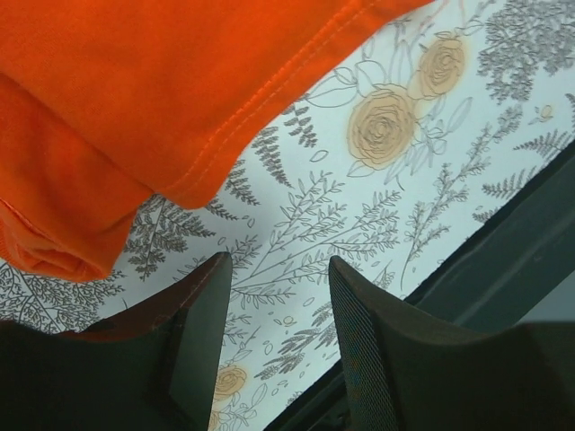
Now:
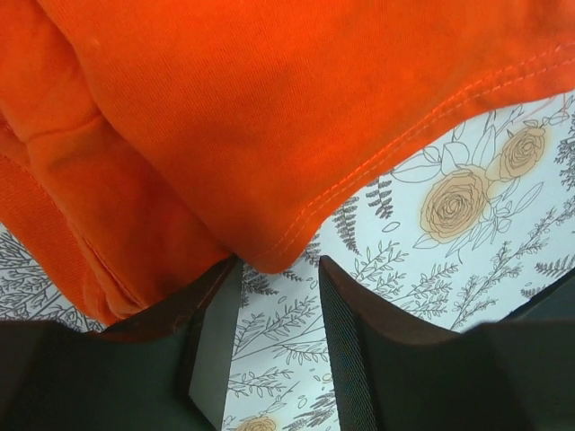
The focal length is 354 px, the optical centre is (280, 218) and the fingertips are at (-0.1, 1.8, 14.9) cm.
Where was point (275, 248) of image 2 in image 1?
[186, 177]
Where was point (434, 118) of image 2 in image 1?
[332, 33]
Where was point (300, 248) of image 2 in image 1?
[218, 177]
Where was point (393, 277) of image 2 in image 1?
[334, 209]
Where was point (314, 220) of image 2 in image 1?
[228, 149]
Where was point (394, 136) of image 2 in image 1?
[291, 52]
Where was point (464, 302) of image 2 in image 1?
[415, 231]
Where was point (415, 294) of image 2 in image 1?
[361, 226]
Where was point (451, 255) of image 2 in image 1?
[390, 182]
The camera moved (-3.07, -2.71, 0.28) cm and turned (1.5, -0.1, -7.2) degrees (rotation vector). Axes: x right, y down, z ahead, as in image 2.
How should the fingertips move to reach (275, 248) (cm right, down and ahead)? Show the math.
Match in image 1: (186, 177)
Lens distortion: small
Corrected for the turn = (186, 177) rotated by (-1.5, 0.1, 7.2) degrees = (192, 175)
Shift in x = 192 − 275 = -83 px
Pixels from centre = 192 − 280 = -88 px
Depth = (focal length × move right − pixels from centre × move ahead) ÷ shift = (354 × (-3.07) − (-88) × 0.28) ÷ (-83) = (-1086.78 − (-24.64)) ÷ (-83) = -1062.14 ÷ (-83) = 12.8 cm
Right of the camera = (x − centre x) × depth ÷ focal length = (275 − 280) × 12.8 ÷ 354 = -0.2 cm
Down from the camera = (y − centre y) × depth ÷ focal length = (248 − 218) × 12.8 ÷ 354 = 1.1 cm
From the fingertips = (right, down, depth) − fingertips = (-0.2, 1.1, 12.8) − (-0.1, 1.8, 14.9) = (-0.1, -0.7, -2.1) cm
Would closing now pinch that exact spot? no
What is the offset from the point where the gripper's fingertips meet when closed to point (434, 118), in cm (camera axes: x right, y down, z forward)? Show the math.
Match in image 1: (332, 33)
Lens distortion: small
Corrected for the turn = (332, 33) rotated by (-1.5, 0.1, 7.2) degrees = (354, 52)
Shift in x = 354 − 434 = -80 px
Pixels from centre = 354 − 280 = 74 px
Depth = (focal length × move right − pixels from centre × move ahead) ÷ shift = (354 × (-3.07) − 74 × 0.28) ÷ (-80) = (-1086.78 − 20.72) ÷ (-80) = -1107.5 ÷ (-80) = 13.8 cm
Right of the camera = (x − centre x) × depth ÷ focal length = (434 − 280) × 13.8 ÷ 354 = 6.0 cm
Down from the camera = (y − centre y) × depth ÷ focal length = (118 − 218) × 13.8 ÷ 354 = -3.9 cm
From the fingertips = (right, down, depth) − fingertips = (6.0, -3.9, 13.8) − (-0.1, 1.8, 14.9) = (6.1, -5.7, -1.1) cm
Would closing now pinch that exact spot? no
